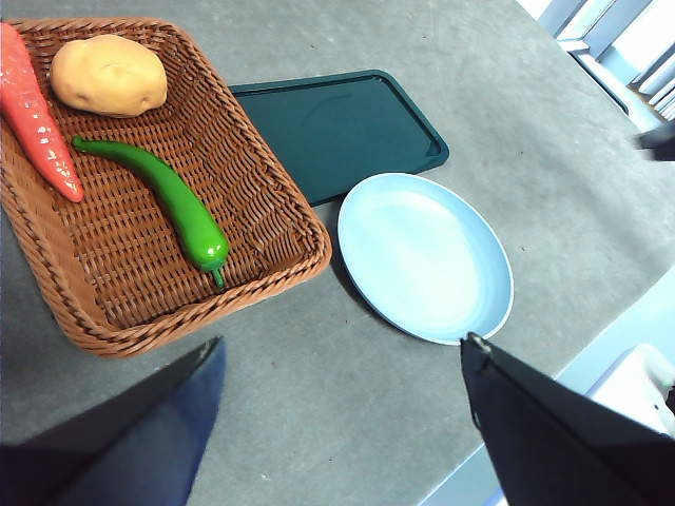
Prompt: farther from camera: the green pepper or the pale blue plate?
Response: the pale blue plate

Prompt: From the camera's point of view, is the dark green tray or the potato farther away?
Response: the dark green tray

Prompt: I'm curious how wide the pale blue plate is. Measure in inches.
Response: 8 inches

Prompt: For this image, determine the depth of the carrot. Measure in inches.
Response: 14 inches

